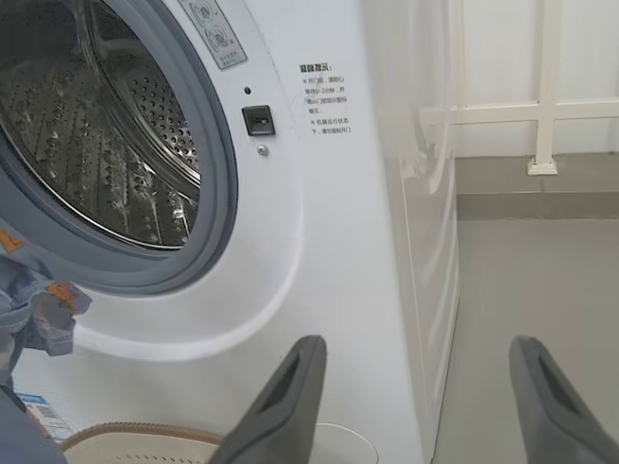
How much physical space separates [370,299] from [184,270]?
0.605 ft

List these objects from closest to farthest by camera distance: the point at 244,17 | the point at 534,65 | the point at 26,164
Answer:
the point at 244,17
the point at 26,164
the point at 534,65

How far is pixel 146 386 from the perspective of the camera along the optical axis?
1.844 ft

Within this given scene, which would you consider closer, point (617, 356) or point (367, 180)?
point (367, 180)

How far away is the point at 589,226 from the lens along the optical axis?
0.954 metres

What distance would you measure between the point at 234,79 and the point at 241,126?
0.033m

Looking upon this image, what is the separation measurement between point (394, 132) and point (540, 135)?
825mm

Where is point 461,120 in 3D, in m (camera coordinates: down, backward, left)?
(-0.259, -1.064, -0.348)

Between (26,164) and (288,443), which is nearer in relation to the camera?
(288,443)

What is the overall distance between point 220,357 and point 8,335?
0.667 feet

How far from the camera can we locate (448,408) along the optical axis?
617 mm

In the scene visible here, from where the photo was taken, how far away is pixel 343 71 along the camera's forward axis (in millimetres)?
301

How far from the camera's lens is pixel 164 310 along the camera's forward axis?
0.509 metres

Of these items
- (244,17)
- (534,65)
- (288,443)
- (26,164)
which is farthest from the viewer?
(534,65)

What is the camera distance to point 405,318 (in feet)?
1.284

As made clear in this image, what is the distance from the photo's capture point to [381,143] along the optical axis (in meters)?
0.321

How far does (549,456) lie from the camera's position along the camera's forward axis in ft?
0.241

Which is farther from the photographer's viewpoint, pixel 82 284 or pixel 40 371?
pixel 40 371

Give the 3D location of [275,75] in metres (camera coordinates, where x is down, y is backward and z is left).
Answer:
(-0.105, -0.336, 0.022)

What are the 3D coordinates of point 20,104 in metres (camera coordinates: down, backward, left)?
(-0.141, -0.597, 0.320)

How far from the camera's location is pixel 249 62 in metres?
0.339

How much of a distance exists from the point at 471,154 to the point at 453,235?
0.555 m

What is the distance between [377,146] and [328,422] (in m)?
0.314
